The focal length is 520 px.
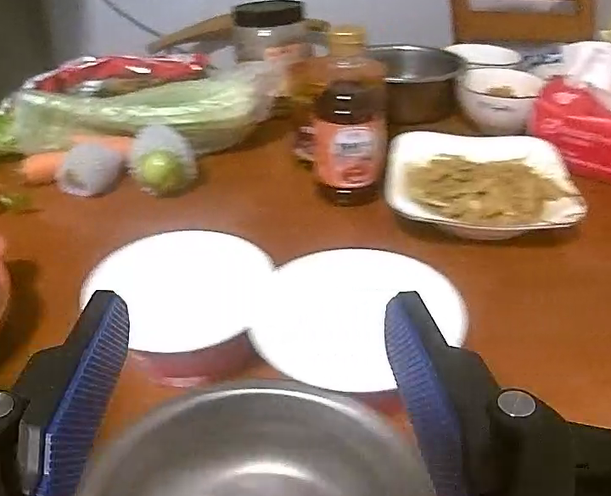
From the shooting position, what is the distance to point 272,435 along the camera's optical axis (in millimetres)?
245

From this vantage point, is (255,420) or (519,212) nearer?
(255,420)

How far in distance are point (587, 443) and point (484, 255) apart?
0.327 metres

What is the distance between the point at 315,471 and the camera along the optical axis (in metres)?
0.241

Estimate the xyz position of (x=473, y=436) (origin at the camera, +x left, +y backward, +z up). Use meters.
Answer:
(-0.028, -0.079, -0.031)

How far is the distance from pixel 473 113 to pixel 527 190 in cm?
15.3

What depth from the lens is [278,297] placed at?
0.947 feet

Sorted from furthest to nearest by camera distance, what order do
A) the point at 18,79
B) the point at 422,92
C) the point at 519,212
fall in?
1. the point at 18,79
2. the point at 422,92
3. the point at 519,212

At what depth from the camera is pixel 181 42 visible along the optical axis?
4.370ft

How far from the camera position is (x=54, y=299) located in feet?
1.195

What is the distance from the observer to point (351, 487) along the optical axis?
229 millimetres

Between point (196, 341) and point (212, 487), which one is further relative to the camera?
point (196, 341)

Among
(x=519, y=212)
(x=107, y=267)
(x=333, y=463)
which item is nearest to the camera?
(x=333, y=463)

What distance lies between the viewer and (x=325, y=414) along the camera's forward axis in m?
0.237

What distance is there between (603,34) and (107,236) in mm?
761

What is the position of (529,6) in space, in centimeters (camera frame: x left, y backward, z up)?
(-61.1, -119.6, 61.4)

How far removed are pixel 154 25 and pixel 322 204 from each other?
3.908 feet

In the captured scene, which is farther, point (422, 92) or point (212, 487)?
point (422, 92)

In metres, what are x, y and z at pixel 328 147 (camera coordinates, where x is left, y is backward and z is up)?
(-0.020, -0.430, 0.083)

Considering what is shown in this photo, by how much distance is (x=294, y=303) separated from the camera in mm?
287

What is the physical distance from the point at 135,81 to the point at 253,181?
0.658ft

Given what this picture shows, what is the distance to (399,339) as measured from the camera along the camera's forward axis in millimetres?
112

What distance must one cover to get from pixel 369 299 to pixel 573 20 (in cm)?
121.4
